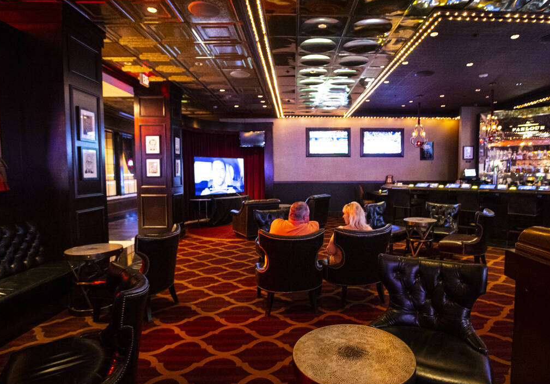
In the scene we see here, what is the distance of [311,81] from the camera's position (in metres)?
7.24

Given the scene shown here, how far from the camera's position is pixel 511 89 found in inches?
304

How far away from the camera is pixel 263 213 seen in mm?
5830

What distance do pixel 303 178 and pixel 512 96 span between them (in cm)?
668

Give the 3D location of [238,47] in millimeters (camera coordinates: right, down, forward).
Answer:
(-575, -2355, 5250)

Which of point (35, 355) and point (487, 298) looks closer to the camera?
point (35, 355)

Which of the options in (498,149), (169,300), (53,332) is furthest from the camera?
(498,149)

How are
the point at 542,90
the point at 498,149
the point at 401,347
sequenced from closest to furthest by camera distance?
the point at 401,347 < the point at 542,90 < the point at 498,149

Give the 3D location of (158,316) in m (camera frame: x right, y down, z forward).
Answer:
(-1.24, 1.33, 3.50)

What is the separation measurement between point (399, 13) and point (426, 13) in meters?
0.36

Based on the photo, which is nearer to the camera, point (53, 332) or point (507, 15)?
point (53, 332)

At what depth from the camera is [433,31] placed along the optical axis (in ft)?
14.8

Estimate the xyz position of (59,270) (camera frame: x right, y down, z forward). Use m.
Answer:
(-2.45, 0.90, 3.81)

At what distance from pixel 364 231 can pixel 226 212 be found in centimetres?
649

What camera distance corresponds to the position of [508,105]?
9291 millimetres

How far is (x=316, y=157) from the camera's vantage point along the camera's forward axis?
37.5 ft

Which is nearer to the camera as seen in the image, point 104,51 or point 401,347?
point 401,347

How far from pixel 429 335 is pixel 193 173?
902cm

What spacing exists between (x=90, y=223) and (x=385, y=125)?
9.75m

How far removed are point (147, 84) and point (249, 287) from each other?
4.93 meters

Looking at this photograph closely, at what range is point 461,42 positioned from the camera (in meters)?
4.87

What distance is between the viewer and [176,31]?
15.4 ft

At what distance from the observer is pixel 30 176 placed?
4.17 m
